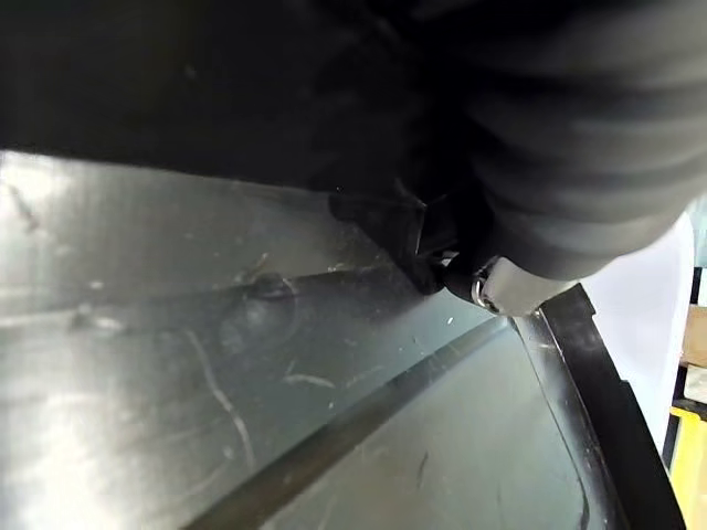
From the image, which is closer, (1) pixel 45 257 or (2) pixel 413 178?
(1) pixel 45 257

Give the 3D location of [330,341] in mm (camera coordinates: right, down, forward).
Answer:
(-7, 13, 76)

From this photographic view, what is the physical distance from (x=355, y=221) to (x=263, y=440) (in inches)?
1.96

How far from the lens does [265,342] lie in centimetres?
6.5

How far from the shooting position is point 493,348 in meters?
0.127

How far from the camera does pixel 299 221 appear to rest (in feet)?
0.232

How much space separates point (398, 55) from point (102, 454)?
0.091 metres

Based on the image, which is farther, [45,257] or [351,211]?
[351,211]

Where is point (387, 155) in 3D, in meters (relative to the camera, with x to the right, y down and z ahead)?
(0.006, -0.031, 0.084)

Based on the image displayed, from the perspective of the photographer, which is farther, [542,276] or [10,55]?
[542,276]

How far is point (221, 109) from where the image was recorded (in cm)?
5.7

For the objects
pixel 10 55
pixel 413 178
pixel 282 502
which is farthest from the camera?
pixel 413 178

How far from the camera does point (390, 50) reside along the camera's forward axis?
0.245 feet

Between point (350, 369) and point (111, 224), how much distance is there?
0.053 metres

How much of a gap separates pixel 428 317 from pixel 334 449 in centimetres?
4.6

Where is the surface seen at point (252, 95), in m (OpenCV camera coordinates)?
(-0.019, -0.033, 0.060)

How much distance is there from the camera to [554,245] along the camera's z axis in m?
0.074

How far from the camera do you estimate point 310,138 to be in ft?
0.228

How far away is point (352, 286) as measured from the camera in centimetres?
8.1

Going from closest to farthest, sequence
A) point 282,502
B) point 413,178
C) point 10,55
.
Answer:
1. point 10,55
2. point 282,502
3. point 413,178

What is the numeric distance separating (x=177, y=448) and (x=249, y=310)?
2.4 centimetres

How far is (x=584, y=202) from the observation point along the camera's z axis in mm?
65

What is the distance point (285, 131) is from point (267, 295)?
3.1 cm
